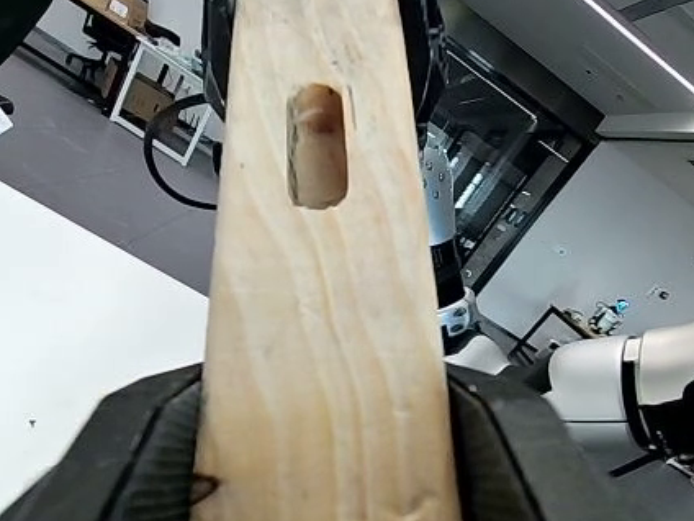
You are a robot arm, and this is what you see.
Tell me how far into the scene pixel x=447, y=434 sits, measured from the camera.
Roughly 7.4 cm.

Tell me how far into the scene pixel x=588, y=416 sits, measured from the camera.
Roughly 31.9 cm.

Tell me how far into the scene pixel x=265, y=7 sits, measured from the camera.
Roughly 11.9 cm.

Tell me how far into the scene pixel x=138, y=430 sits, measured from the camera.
Roughly 6.3 cm.

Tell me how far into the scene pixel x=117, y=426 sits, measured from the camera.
Roughly 6.4 cm.

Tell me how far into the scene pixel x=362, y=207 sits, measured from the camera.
Roughly 9.4 cm.

